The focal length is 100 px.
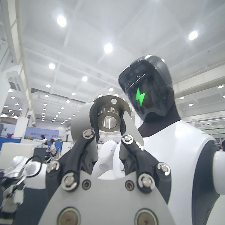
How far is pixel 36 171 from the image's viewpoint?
16.18 inches

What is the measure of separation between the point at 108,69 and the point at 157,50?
2.027m

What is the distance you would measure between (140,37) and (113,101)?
4.028m

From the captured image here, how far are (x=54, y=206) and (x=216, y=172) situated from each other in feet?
0.960

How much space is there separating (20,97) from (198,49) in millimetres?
8898

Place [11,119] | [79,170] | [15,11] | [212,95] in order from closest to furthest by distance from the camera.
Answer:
[79,170] → [15,11] → [212,95] → [11,119]

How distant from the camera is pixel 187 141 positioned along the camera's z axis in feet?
0.804

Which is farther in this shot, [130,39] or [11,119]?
[11,119]

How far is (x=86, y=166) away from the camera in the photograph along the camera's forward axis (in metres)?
0.080

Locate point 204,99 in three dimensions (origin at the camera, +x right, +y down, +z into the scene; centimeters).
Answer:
(430.7, -61.5, 473.0)

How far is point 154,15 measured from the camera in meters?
2.652

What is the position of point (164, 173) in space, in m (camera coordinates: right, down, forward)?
(0.036, 0.042, 0.070)

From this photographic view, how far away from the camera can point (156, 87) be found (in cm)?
33.0

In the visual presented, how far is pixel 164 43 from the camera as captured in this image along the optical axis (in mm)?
3308

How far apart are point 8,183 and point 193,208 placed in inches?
21.09

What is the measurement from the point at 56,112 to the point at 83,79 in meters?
3.716

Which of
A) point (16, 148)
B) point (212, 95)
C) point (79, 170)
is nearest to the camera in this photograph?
point (79, 170)

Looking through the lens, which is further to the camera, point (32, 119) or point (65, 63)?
point (32, 119)

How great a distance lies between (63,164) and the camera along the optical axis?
0.075 meters

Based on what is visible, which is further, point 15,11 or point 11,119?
point 11,119

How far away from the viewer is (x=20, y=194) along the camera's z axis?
0.797ft

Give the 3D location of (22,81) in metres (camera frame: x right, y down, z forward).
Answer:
(-4.619, -1.587, 4.825)

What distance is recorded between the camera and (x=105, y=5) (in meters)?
2.584
